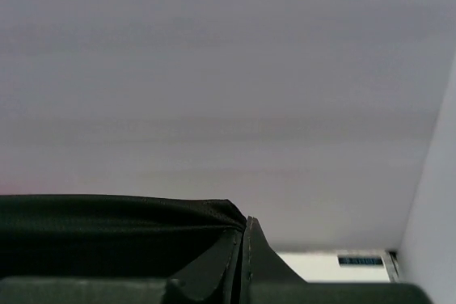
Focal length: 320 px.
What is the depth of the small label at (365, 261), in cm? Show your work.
True size ≈ 11.0 cm
Edge pixels: (338, 261), (382, 261)
Size in the image = 382 − 338 = 44 px
Distance = focal length × true size ÷ size in the image = 320 × 11.0 ÷ 44 = 80.0 cm
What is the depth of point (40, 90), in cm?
65.0
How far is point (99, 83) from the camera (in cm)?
63.6
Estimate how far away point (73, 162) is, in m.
0.744
